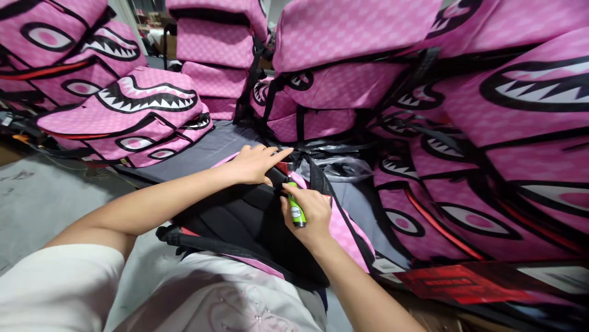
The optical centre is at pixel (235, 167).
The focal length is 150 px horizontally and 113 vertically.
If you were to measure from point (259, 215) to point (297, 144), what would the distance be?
1.526 feet

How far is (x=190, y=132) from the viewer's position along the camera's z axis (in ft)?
1.97

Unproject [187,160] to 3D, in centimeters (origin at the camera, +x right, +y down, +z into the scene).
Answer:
(-19.8, -3.6, 59.7)

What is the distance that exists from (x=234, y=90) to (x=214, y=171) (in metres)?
0.64

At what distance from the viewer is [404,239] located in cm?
40.3

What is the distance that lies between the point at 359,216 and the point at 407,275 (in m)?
0.19

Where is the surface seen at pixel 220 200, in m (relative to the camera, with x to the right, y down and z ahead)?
(-0.036, 0.104, 0.340)

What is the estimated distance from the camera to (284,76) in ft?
1.61

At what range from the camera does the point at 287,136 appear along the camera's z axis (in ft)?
2.10

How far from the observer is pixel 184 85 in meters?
0.48

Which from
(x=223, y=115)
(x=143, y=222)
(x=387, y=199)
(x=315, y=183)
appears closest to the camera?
(x=143, y=222)

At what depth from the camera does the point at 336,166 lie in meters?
0.62

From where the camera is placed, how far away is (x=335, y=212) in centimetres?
29.2

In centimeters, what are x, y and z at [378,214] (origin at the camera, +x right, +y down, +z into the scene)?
(45.6, 20.0, 46.5)

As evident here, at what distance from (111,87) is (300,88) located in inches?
26.26

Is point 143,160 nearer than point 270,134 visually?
Yes

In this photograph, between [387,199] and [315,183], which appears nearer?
[315,183]

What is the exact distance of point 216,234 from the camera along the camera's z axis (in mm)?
374

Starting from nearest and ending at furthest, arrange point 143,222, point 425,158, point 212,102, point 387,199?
point 143,222 → point 425,158 → point 387,199 → point 212,102

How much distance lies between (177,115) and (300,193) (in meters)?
0.48

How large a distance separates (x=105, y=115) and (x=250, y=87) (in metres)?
0.57

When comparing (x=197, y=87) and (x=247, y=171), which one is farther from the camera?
(x=197, y=87)

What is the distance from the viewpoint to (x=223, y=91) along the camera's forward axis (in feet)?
2.17
